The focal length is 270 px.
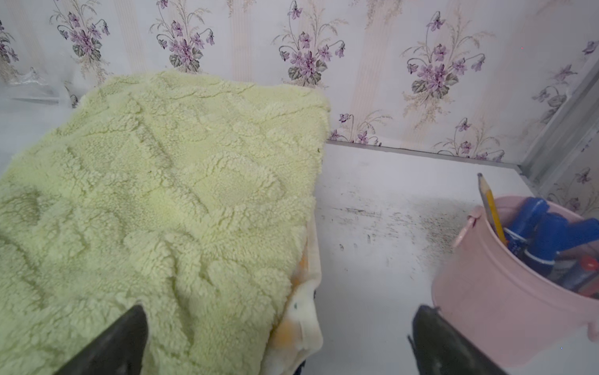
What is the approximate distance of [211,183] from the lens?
0.685 feet

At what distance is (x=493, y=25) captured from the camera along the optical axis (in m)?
0.415

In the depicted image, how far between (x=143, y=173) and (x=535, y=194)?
0.601 metres

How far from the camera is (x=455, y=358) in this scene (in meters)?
0.080

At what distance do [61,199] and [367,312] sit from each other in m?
0.291

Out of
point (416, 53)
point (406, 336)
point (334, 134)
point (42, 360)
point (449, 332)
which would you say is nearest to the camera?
point (449, 332)

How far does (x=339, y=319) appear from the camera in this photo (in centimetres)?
28.6

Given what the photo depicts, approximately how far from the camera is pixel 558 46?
1.401 ft

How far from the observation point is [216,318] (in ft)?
0.511

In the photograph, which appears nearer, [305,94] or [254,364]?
[254,364]

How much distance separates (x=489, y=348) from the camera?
0.269 m

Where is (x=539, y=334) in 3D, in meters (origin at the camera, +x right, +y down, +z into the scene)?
(0.184, 0.105, 0.234)

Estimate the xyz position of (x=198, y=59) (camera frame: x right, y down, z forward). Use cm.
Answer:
(-19.6, -23.1, 48.1)

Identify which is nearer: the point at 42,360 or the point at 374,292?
the point at 42,360

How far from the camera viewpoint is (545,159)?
505mm

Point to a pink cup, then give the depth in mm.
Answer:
[508, 292], 228 mm

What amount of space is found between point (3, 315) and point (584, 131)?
0.681 metres

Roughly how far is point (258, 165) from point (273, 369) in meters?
0.132

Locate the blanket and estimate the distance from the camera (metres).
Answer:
(139, 219), 0.187 metres
